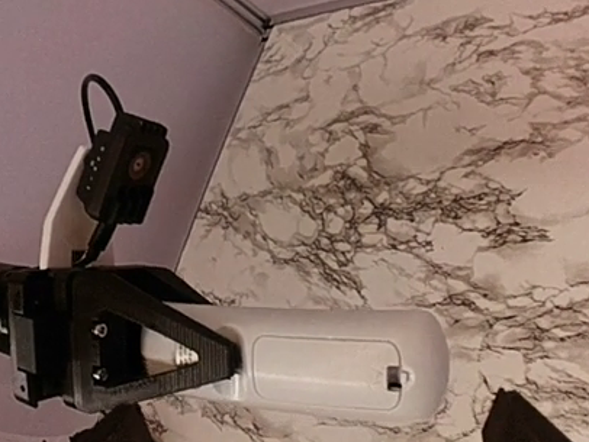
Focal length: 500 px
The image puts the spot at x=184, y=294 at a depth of 25 cm.
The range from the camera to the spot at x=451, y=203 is 49 cm.
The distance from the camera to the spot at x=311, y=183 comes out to 64 cm.
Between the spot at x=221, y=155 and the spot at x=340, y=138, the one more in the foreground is the spot at x=340, y=138.
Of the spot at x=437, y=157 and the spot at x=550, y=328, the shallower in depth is the spot at x=550, y=328.
